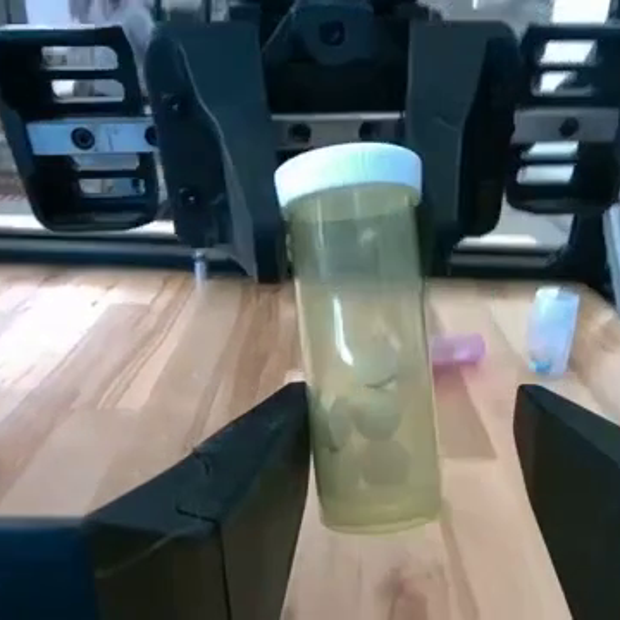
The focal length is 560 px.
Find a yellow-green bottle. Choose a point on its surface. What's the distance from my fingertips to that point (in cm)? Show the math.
Where the fingertips would meet: at (425, 412), depth ≈ 11.0 cm
Yellow-green bottle: at (367, 371), depth ≈ 9.5 cm
Forward = object depth − fingertip depth = 9.5 − 11.0 = -1.5 cm
Right of the fingertips ≈ -1.1 cm
Down from the fingertips ≈ -0.9 cm
Distance = √(forward² + right² + down²) = √((-1.5)² + (-1.1)² + (-0.9)²) = 2.1 cm
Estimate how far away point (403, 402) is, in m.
0.10
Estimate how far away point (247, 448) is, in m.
0.07
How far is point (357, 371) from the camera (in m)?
0.10
